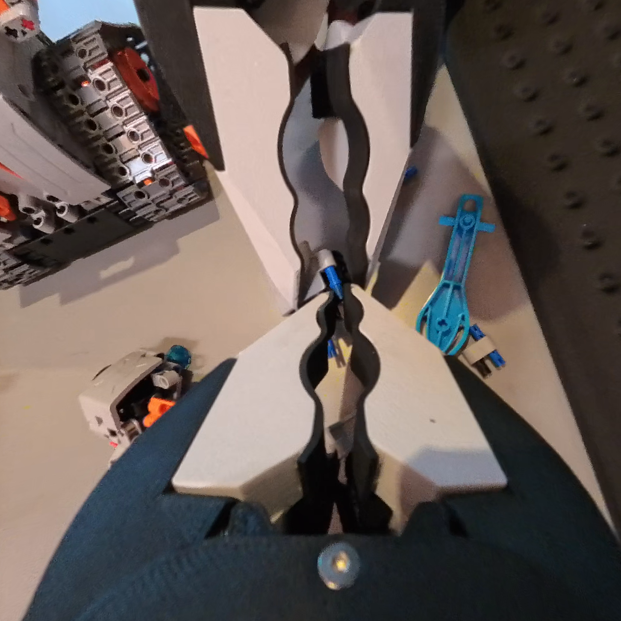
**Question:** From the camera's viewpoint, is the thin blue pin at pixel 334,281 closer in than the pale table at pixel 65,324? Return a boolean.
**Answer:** true

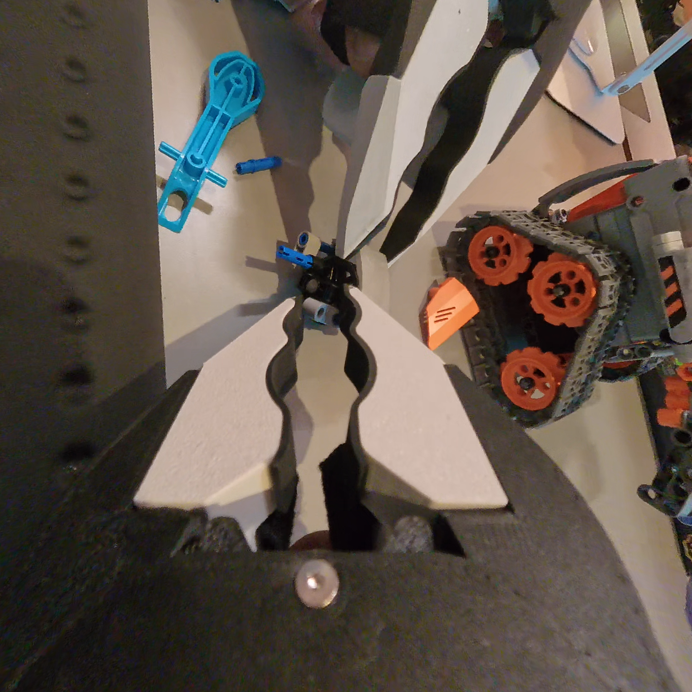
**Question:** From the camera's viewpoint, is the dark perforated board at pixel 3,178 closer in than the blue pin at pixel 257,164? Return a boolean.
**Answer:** true

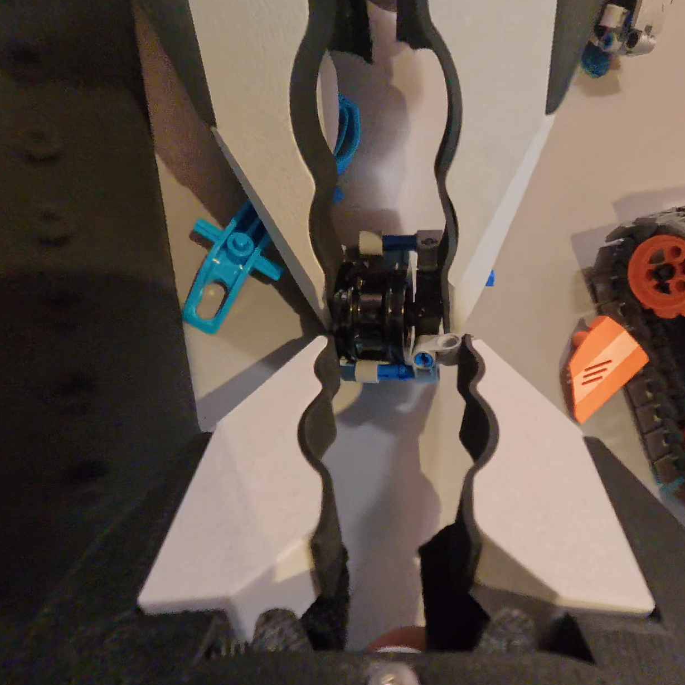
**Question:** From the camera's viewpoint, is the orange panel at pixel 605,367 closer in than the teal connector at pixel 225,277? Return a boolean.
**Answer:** false

